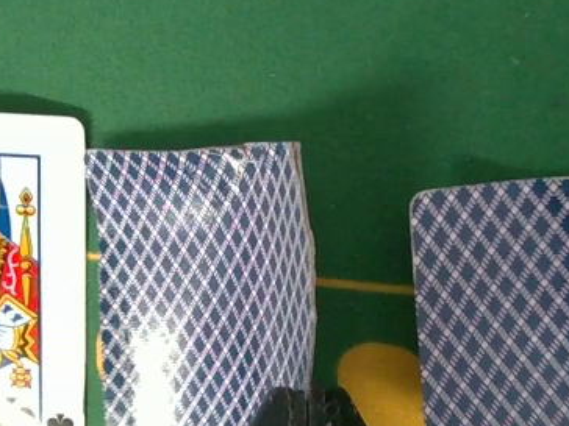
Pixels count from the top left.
Point (313, 149) has a depth from the camera of 11.1cm.
From the lens, point (63, 223) is about 12.5cm away.
The camera sees point (496, 281) at a depth of 9.8cm.
Seen from the camera, point (555, 216) lies at a depth of 9.6cm.
Point (446, 153) lies at roughly 10.4cm from the camera.
